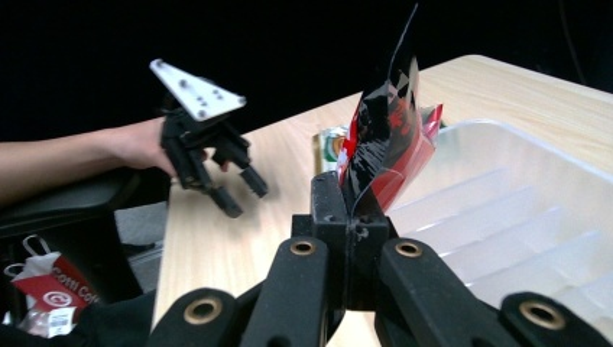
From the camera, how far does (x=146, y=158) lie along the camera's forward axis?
1.203 ft

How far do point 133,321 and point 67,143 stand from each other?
230 mm

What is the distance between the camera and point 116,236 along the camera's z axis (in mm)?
482

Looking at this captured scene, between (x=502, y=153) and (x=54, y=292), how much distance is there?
4.281 feet

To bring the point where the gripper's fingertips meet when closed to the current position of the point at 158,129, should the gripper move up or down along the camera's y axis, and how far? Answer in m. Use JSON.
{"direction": "up", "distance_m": 0.057}

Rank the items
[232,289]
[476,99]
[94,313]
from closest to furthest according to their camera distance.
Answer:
[232,289] → [94,313] → [476,99]

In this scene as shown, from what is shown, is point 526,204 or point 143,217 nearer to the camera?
point 526,204

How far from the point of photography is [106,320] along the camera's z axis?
0.352 meters

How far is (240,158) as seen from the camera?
379 millimetres

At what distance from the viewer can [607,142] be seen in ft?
1.126

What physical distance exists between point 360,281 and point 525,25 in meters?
1.507

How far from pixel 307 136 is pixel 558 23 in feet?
4.152

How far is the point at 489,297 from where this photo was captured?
198 millimetres

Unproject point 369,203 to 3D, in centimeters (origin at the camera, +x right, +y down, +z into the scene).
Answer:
(1.7, 0.8, 8.6)

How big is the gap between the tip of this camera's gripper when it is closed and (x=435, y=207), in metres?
0.176

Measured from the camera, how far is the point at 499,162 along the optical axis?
27.1 centimetres

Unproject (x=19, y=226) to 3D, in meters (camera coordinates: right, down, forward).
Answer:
(-0.360, 0.066, 0.392)

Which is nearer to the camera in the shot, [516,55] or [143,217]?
[516,55]

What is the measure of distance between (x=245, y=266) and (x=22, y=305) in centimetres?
127.6

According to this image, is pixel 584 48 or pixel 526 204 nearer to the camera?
pixel 526 204

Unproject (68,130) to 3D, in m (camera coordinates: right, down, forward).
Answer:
(-0.717, -0.129, 0.942)

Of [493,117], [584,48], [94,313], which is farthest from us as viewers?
[584,48]

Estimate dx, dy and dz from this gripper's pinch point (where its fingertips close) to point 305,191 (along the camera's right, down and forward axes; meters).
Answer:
(-0.009, 0.016, 0.288)

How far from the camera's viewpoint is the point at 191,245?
1.219 feet

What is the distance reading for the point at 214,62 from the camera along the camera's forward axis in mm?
898

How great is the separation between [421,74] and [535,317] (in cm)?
61.1

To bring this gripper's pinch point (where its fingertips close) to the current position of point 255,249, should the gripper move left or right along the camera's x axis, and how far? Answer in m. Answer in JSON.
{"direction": "left", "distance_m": 0.064}
